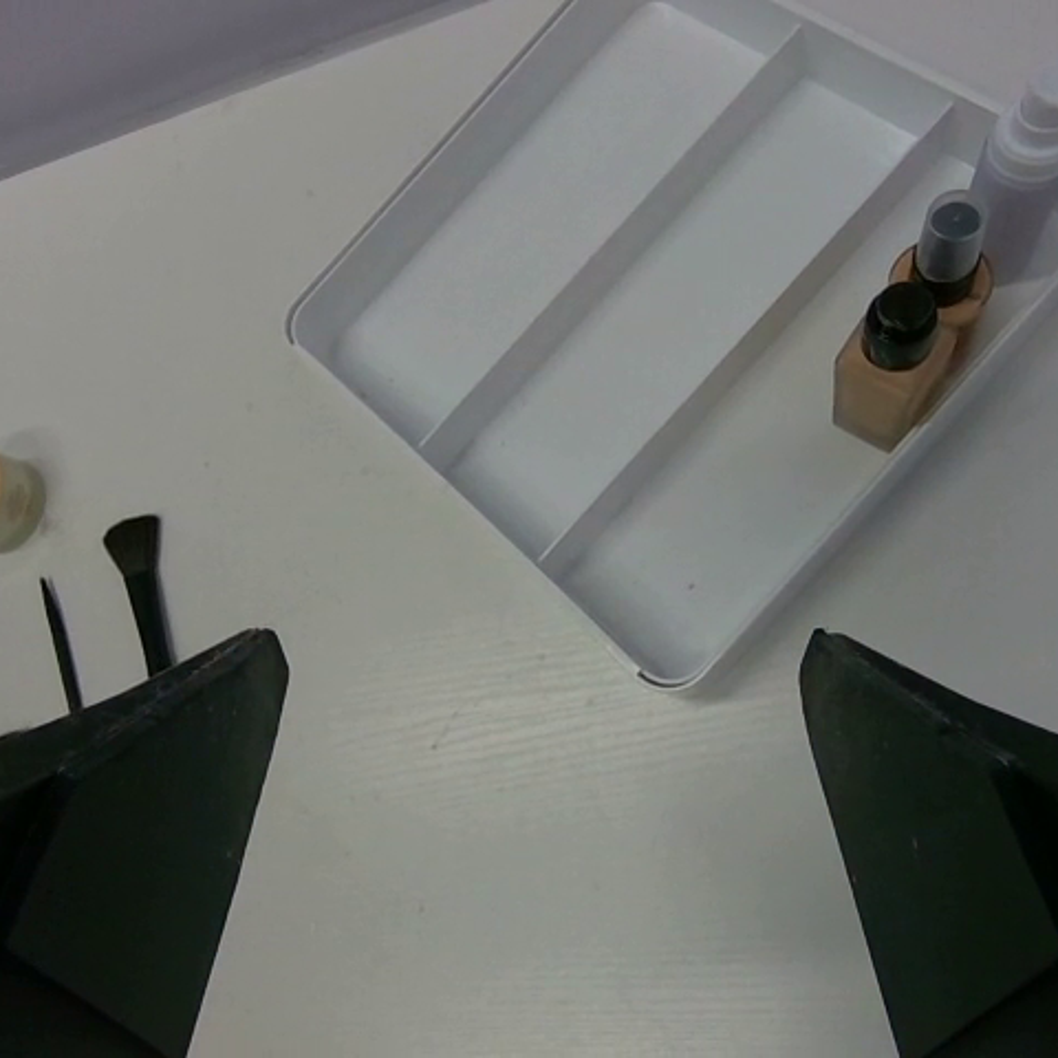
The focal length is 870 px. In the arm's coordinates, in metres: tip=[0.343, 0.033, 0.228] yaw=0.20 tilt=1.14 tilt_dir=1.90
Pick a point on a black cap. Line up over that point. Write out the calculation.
Black cap: pixel (900, 325)
Where the gripper would land: (704, 713)
Gap right in the picture ~ 0.081 m
Gap up in the picture ~ 0.115 m
Picture right, in the arm's axes = (cos(yaw), sin(yaw)) = (cos(0.20), sin(0.20)) = (0.980, 0.199)
Picture up, in the arm's axes = (-sin(yaw), cos(yaw)) = (-0.199, 0.980)
Move = gap right * picture right + gap up * picture up = 0.081 * (0.980, 0.199) + 0.115 * (-0.199, 0.980) = (0.056, 0.129) m
Target = tip + move = (0.343, 0.033) + (0.056, 0.129) = (0.399, 0.162) m
Length of the move = sqrt(0.056**2 + 0.129**2) = 0.141 m
Lined up before moving (within 0.02 m)? 0.141 >= 0.02, so no
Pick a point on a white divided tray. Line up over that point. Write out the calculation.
White divided tray: pixel (600, 307)
Where the gripper would land: (704, 713)
Gap right in the picture ~ -0.038 m
Gap up in the picture ~ 0.190 m
Picture right, in the arm's axes = (cos(yaw), sin(yaw)) = (cos(0.20), sin(0.20)) = (0.980, 0.199)
Picture up, in the arm's axes = (-sin(yaw), cos(yaw)) = (-0.199, 0.980)
Move = gap right * picture right + gap up * picture up = -0.038 * (0.980, 0.199) + 0.190 * (-0.199, 0.980) = (-0.075, 0.179) m
Target = tip + move = (0.343, 0.033) + (-0.075, 0.179) = (0.268, 0.212) m
Length of the move = sqrt((-0.075)**2 + 0.179**2) = 0.194 m
Lined up before moving (within 0.02 m)? 0.194 >= 0.02, so no
